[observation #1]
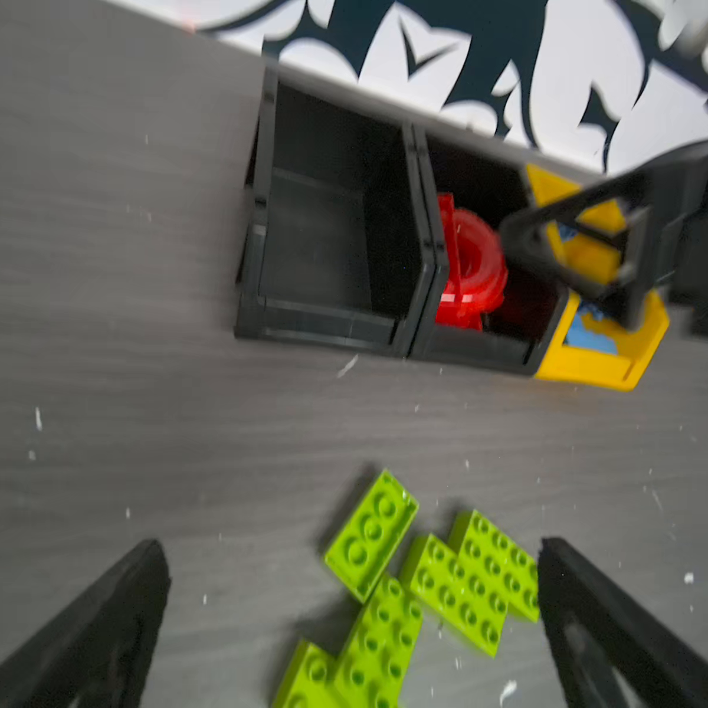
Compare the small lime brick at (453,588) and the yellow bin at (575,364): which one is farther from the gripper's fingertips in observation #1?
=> the yellow bin
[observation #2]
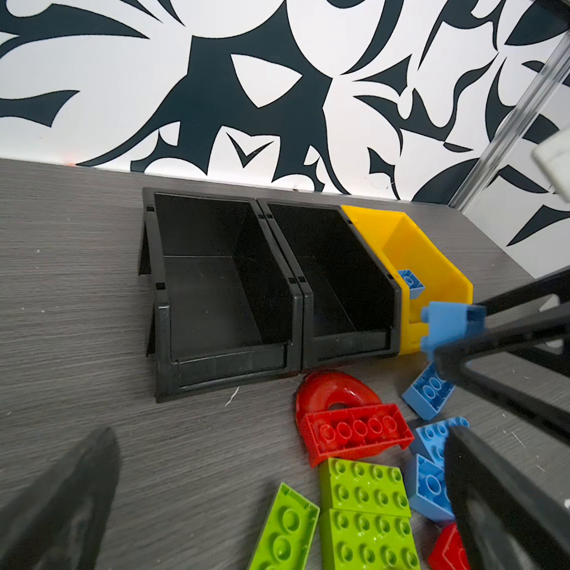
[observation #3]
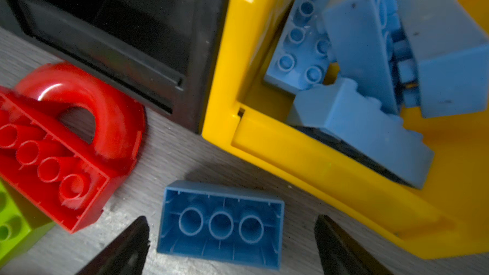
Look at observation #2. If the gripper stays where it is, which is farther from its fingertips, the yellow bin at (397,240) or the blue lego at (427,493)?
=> the yellow bin
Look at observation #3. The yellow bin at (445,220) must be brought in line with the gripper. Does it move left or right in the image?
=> left
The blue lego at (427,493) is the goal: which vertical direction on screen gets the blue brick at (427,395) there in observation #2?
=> down
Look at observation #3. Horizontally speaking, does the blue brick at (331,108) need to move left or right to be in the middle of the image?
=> left
